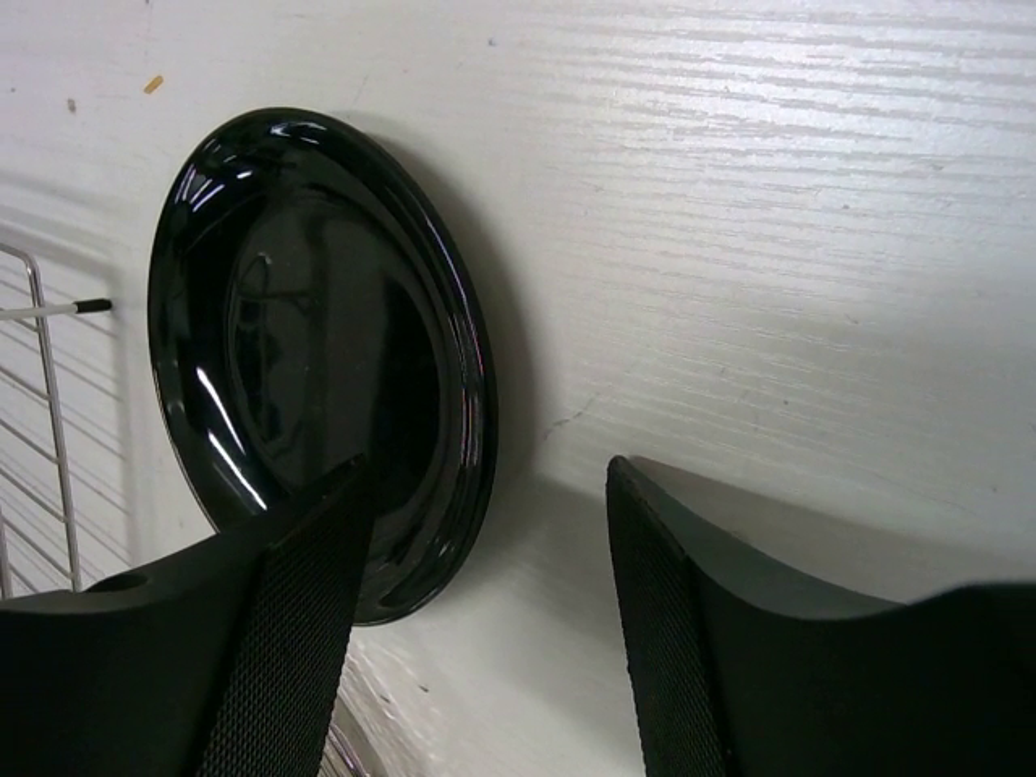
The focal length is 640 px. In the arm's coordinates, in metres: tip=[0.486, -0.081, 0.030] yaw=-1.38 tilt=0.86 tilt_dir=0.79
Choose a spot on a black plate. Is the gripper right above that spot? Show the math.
Black plate: pixel (318, 331)
Going straight down, the gripper lands at: (505, 462)
Gap right in the image ≈ -0.072 m
Gap up in the image ≈ 0.027 m
Image right, in the arm's axes = (cos(yaw), sin(yaw)) = (cos(-1.38), sin(-1.38)) = (0.190, -0.982)
Image up, in the arm's axes = (-sin(yaw), cos(yaw)) = (0.982, 0.190)
Move = gap right × image right + gap up × image up = -0.072 × (0.190, -0.982) + 0.027 × (0.982, 0.190) = (0.013, 0.076) m
Target = tip + move = (0.486, -0.081) + (0.013, 0.076) = (0.499, -0.005) m
Length of the move = √(0.013² + 0.076²) = 0.077 m
Lined up (within 0.02 m)? 0.077 ≥ 0.02, so no
